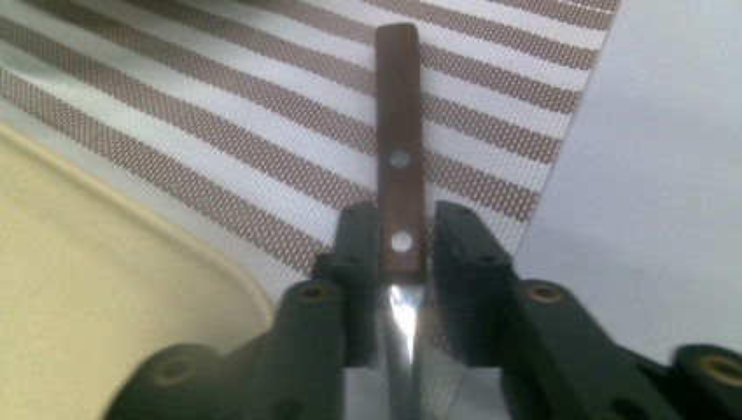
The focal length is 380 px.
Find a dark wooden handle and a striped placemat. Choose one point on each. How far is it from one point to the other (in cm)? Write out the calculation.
Dark wooden handle: at (398, 51), depth ≈ 11.3 cm
Striped placemat: at (200, 98), depth ≈ 14.5 cm
Gap in the image plane ≈ 7.3 cm
Depth gap = 14.5 - 11.3 = 3.2 cm
Distance = √(gap in the image plane² + depth gap²) = √(7.3² + 3.2²) = 8.0 cm
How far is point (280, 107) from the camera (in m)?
0.14
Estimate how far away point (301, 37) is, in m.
0.15
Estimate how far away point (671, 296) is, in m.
0.10
